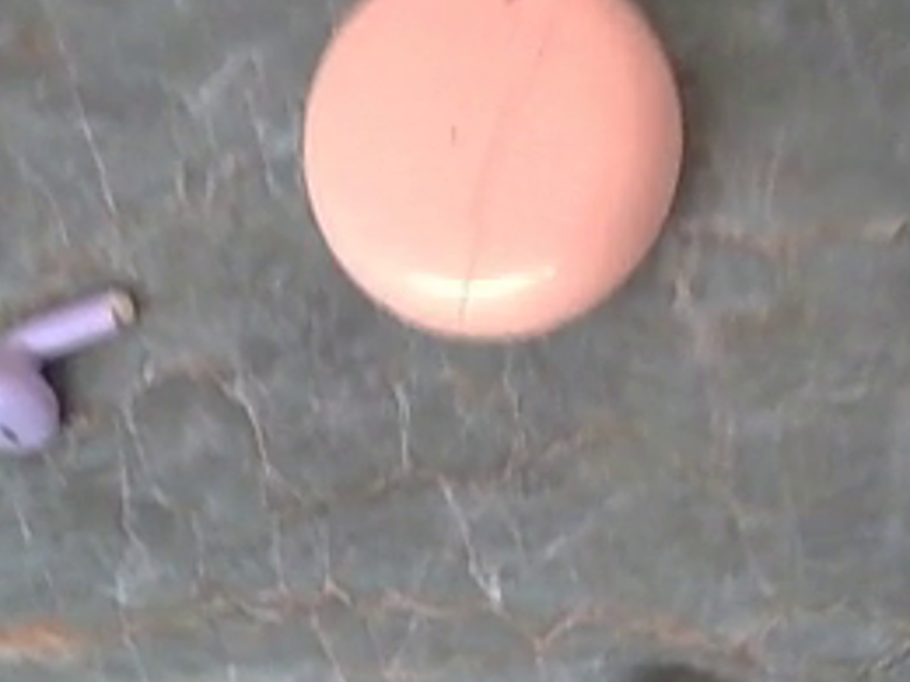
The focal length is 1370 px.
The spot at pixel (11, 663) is 0.000m above the floor.
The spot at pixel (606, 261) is 0.017m above the floor.
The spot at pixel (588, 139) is 0.021m above the floor.
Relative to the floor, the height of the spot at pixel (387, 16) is 0.019m.
